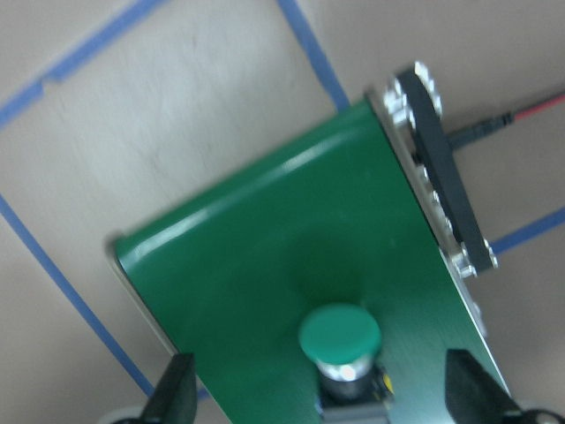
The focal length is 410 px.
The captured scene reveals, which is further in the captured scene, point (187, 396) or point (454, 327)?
point (454, 327)

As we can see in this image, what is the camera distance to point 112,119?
0.887 feet

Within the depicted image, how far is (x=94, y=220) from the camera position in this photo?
0.293 metres

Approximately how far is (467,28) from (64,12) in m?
0.244

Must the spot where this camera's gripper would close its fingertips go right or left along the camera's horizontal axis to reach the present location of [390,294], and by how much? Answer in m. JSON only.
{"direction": "right", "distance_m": 0.043}

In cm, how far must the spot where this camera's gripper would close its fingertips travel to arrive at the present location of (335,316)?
5.9

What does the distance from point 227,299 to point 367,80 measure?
0.508 ft

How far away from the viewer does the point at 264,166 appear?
202mm

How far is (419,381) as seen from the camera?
23.1 cm

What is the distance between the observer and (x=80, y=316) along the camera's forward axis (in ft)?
1.047

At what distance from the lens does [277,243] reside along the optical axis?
210mm

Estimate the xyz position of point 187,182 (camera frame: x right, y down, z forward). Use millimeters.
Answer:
(-68, -20, 280)

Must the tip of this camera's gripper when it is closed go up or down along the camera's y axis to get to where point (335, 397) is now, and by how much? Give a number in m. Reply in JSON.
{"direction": "down", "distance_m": 0.045}

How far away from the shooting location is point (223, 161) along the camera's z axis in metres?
0.273

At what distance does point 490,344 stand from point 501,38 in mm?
210

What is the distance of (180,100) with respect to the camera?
26.3cm

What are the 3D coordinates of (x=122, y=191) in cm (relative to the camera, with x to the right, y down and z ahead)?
(-11.5, -1.4, 28.5)

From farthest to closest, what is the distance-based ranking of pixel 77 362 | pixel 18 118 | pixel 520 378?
pixel 77 362
pixel 520 378
pixel 18 118

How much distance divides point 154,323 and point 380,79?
0.643 feet

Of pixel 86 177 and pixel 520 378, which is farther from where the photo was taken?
pixel 520 378

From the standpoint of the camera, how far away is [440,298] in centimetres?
21.4

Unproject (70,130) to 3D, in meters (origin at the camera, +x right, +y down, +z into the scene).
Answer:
(-0.146, -0.054, 0.275)

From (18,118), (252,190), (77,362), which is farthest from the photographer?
(77,362)

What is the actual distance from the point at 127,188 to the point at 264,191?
0.129 meters

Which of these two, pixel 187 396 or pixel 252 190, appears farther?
pixel 252 190

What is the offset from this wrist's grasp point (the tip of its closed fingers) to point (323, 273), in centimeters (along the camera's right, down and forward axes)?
(0.8, -2.6, 5.3)
